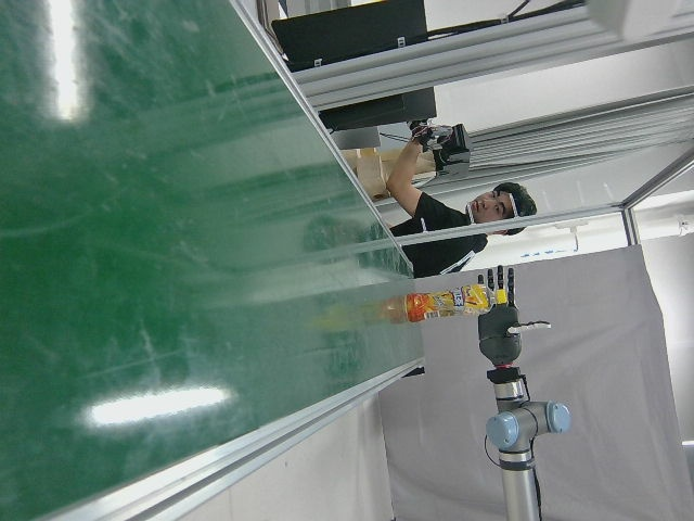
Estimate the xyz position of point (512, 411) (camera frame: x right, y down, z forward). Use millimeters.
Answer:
(413, 383, 1263)

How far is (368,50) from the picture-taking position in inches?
26.24

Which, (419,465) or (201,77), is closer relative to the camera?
(201,77)

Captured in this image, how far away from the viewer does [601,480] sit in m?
1.54

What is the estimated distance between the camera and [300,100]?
20.03 inches

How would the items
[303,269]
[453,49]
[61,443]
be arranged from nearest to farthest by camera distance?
1. [61,443]
2. [303,269]
3. [453,49]

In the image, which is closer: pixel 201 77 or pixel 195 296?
pixel 195 296

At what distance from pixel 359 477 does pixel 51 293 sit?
129.1cm

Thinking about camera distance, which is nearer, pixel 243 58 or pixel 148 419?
pixel 148 419

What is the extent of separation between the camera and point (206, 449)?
0.718 feet

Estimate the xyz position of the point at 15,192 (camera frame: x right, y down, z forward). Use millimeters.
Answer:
(-96, -20, 144)

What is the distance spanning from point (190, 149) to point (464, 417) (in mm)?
1626

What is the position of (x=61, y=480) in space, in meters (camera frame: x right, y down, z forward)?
(-0.083, 0.064, 0.144)

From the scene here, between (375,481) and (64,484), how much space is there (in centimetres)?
149.3

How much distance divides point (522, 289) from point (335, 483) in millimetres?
961

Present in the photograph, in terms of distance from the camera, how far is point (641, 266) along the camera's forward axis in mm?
1628

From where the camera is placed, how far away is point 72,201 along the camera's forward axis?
162 mm

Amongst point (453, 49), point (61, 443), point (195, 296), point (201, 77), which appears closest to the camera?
point (61, 443)

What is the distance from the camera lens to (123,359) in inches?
6.83

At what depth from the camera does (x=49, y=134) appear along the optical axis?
0.16 meters

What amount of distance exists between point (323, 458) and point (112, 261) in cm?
94.2

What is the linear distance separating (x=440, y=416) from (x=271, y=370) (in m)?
1.52

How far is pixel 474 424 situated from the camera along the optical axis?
167.6cm
